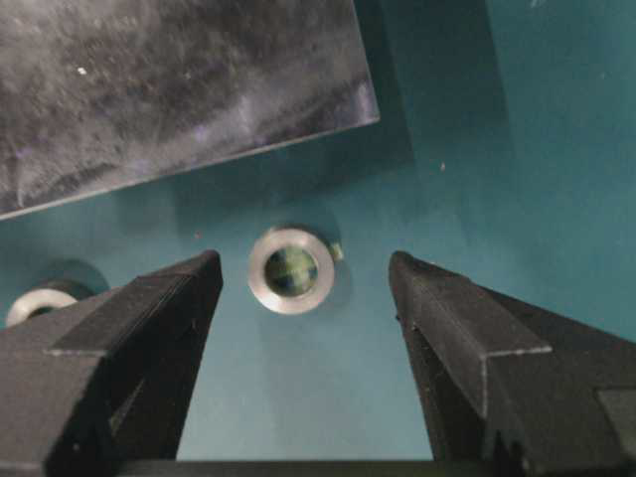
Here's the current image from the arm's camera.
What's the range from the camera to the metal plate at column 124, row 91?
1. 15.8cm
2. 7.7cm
1
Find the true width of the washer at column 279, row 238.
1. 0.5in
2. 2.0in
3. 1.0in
3
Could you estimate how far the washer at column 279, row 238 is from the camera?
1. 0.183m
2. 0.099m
1
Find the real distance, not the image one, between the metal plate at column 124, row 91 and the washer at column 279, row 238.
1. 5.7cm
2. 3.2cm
1
